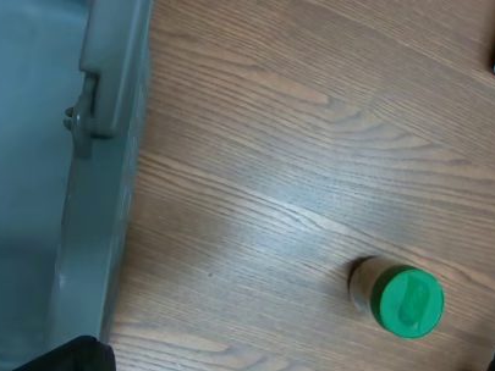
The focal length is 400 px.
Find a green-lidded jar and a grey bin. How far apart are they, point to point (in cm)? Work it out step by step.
Green-lidded jar: pixel (397, 294), depth ≈ 36.1 cm
Grey bin: pixel (20, 182), depth ≈ 35.9 cm
Gap in the image plane ≈ 35.9 cm
Depth gap = 36.1 − 35.9 = 0.2 cm
Distance = √(gap in the image plane² + depth gap²) = √(35.9² + 0.2²) = 35.9 cm
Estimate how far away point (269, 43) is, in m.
0.409
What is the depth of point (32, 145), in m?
0.360
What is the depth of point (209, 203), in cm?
40.4
